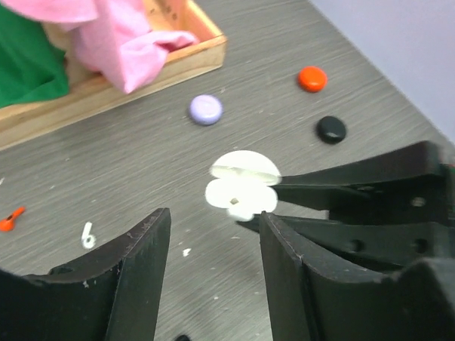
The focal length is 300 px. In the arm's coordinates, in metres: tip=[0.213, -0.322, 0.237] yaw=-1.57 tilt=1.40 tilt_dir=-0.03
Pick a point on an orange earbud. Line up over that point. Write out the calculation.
Orange earbud: pixel (5, 225)
Spot straight below the gripper: (178, 290)
Error right in the image ≈ -0.196 m
Error up in the image ≈ 0.058 m
Image right, in the arm's axes = (cos(yaw), sin(yaw)) = (cos(-1.57), sin(-1.57)) = (0.001, -1.000)
Image up, in the arm's axes = (-sin(yaw), cos(yaw)) = (1.000, 0.001)
Move = error right × image right + error up × image up = -0.196 × (0.001, -1.000) + 0.058 × (1.000, 0.001) = (0.058, 0.196) m
New position = tip + move = (0.213, -0.322) + (0.058, 0.196) = (0.271, -0.126) m
Length of the move = √(0.058² + 0.196²) = 0.204 m
Lined up before the move (within 0.02 m)? 0.204 ≥ 0.02, so no
